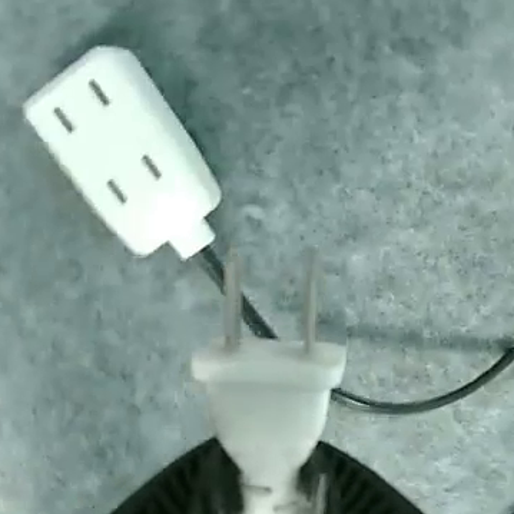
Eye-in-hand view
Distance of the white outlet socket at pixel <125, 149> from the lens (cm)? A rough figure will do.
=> about 17 cm
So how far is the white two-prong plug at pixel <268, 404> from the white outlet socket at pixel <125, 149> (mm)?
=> about 91 mm
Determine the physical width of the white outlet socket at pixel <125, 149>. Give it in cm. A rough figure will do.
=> about 3 cm
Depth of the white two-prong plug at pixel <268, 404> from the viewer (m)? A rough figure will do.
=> about 0.11 m
